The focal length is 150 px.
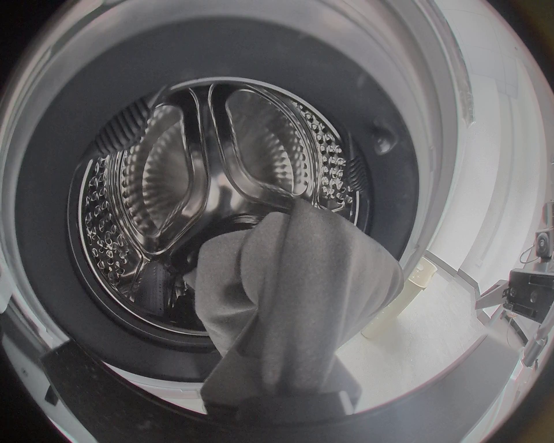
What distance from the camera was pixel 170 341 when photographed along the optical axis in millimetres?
133

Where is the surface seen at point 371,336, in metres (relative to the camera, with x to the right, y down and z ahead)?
(0.413, 0.503, 0.479)

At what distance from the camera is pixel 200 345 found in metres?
0.15

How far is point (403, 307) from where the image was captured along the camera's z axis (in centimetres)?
39.5

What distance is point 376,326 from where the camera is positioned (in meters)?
0.45

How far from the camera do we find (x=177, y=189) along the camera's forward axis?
27.1 centimetres

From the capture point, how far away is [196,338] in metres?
0.16

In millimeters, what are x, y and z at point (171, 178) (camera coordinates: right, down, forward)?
(-217, -87, 265)

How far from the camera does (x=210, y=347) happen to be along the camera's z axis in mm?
160

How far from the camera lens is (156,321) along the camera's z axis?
0.14m
